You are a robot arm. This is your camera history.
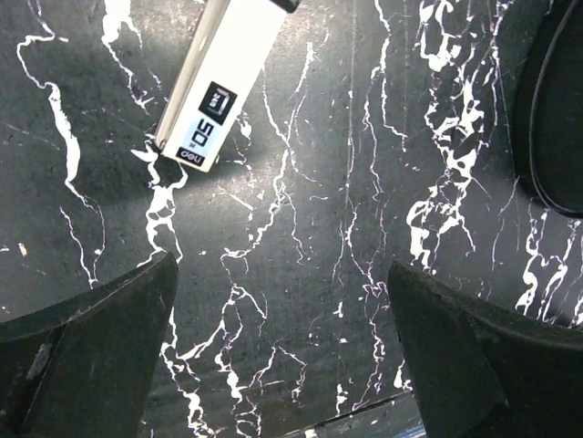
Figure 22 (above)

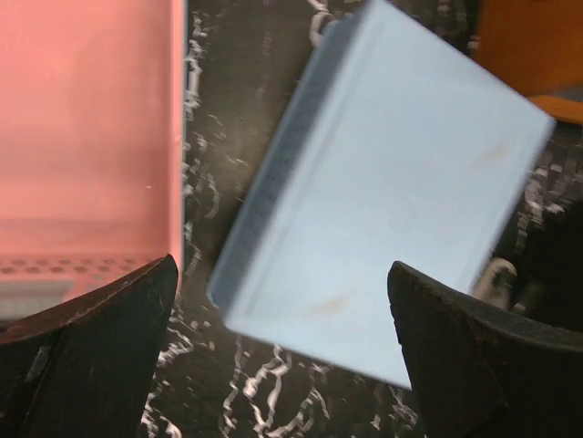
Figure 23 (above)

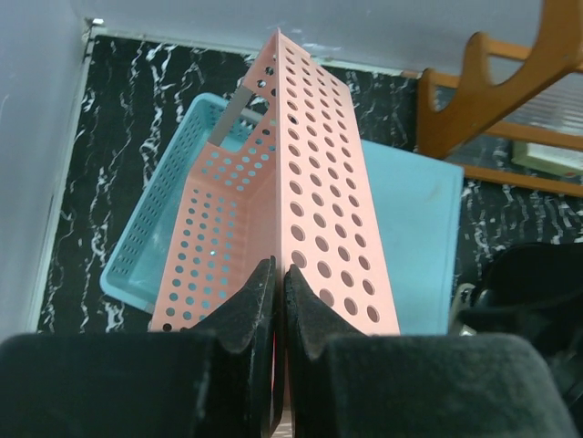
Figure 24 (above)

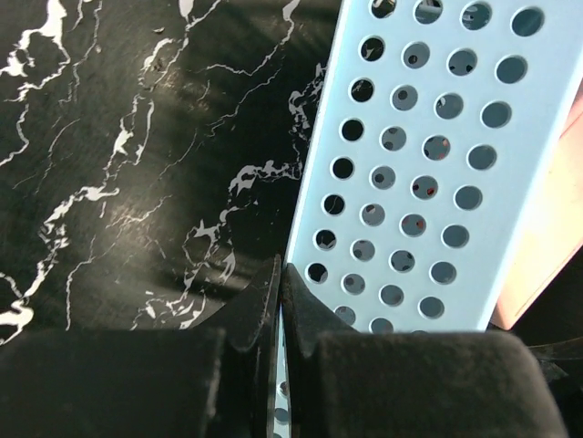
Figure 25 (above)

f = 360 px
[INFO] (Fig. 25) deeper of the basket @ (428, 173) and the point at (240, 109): point at (240, 109)
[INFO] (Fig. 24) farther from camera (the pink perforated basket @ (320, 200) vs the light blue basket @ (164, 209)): light blue basket
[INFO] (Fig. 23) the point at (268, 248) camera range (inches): 10.3
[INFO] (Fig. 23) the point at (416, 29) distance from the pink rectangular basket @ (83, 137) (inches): 10.7
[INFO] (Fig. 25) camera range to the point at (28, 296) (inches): 9.3
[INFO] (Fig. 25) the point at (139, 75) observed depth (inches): 8.9
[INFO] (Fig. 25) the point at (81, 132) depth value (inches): 8.7
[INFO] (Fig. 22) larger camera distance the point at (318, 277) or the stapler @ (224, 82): point at (318, 277)
